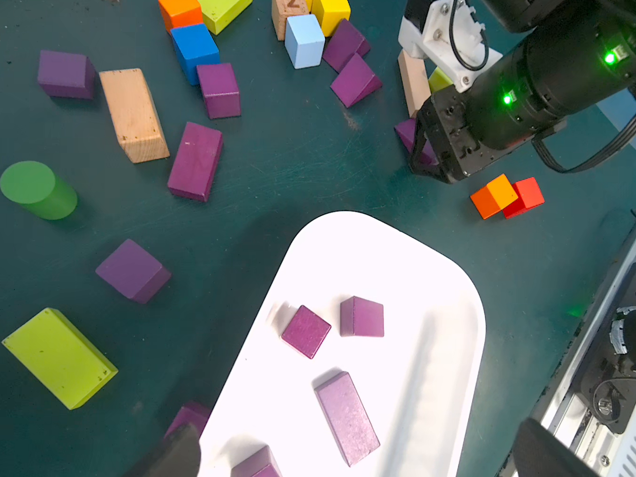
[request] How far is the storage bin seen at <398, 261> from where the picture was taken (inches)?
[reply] 10.5 in
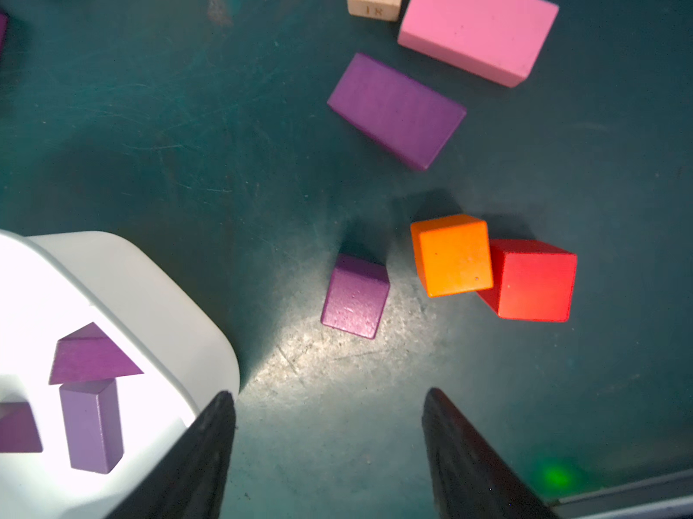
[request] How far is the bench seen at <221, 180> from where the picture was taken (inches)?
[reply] 6.4 in
